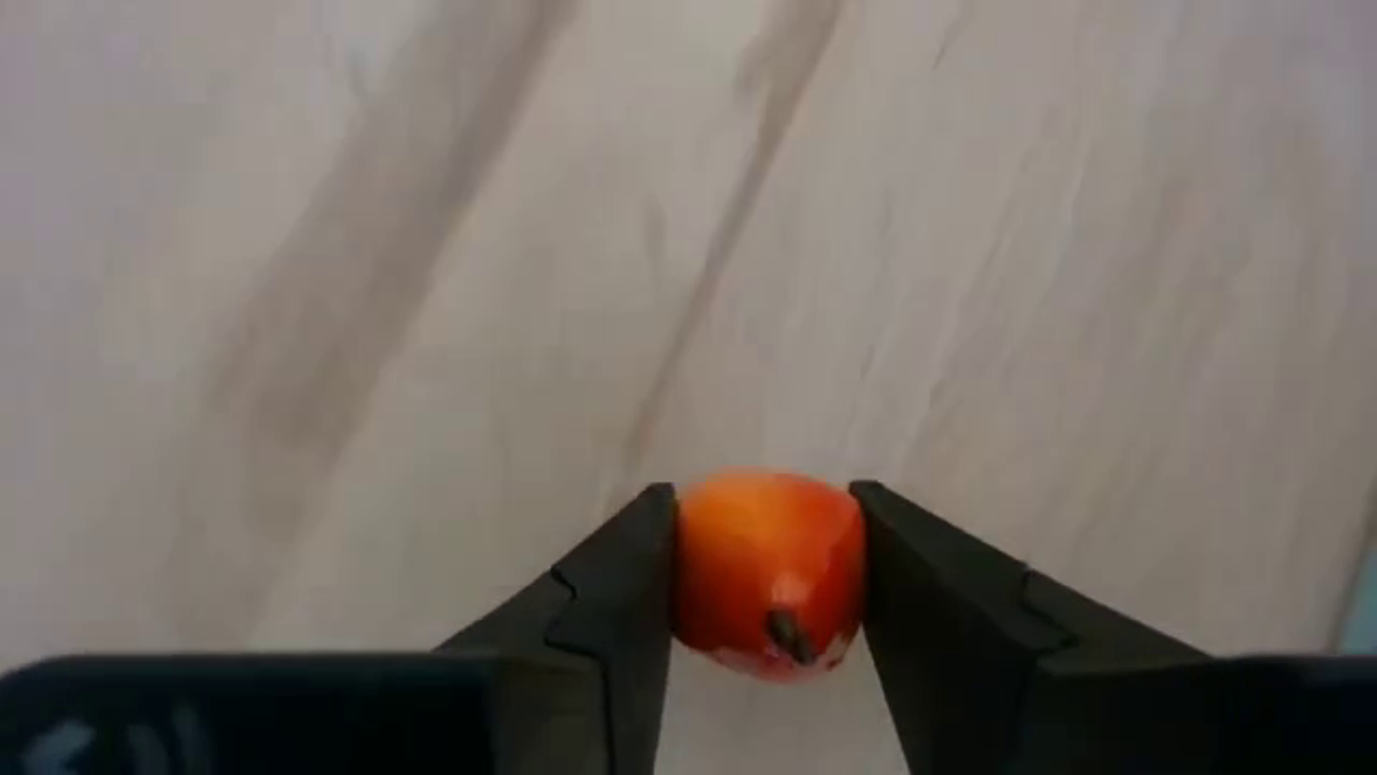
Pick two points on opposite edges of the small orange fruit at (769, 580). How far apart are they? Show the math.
Actual size ≈ 2.6 cm
Edge pixels: (766, 679), (773, 472)
Size in the image = √((773 - 766)² + (679 - 472)²) = 207 px
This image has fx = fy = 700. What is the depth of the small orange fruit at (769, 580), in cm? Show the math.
Depth = focal length · actual size / size in the image = 700 · 2.6 / 207 = 8.8 cm
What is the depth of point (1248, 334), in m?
0.143
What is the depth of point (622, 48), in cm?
13.5
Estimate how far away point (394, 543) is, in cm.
12.0
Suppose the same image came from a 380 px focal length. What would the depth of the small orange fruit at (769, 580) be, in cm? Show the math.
Depth = focal length · actual size / size in the image = 380 · 2.6 / 207 = 4.8 cm
